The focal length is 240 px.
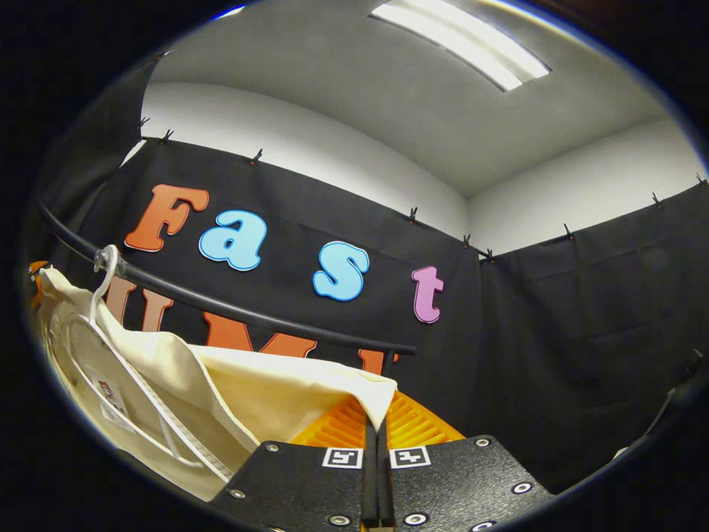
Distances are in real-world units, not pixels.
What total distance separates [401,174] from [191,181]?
6.400ft

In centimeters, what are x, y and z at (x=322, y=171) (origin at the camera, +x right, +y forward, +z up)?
(-26.4, 172.5, 85.3)

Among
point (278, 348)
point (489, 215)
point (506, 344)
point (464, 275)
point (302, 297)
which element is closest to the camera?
point (278, 348)

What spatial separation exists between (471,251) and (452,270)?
280 millimetres

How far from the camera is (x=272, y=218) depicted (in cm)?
87.8

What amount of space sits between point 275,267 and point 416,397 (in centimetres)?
80.2

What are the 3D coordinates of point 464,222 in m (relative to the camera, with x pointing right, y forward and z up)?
(1.283, 2.522, 0.587)

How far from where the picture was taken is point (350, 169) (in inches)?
74.10

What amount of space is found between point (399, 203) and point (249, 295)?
175.6 centimetres

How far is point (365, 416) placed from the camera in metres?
0.10

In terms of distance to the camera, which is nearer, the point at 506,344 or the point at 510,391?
the point at 510,391

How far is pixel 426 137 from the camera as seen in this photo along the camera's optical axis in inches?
74.96

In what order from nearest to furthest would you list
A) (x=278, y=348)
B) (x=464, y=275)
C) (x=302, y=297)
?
(x=278, y=348)
(x=302, y=297)
(x=464, y=275)

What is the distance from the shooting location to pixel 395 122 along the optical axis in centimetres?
181.1

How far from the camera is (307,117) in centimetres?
167.0

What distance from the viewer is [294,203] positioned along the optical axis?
3.118 ft

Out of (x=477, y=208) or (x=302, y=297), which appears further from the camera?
(x=477, y=208)

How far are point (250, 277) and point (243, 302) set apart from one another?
102 mm

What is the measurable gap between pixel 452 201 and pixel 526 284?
1.84 m

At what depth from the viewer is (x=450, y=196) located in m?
2.54

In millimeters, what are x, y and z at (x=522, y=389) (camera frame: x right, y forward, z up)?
(746, 719, -628)

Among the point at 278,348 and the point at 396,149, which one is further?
the point at 396,149

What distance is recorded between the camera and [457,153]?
1.99 metres
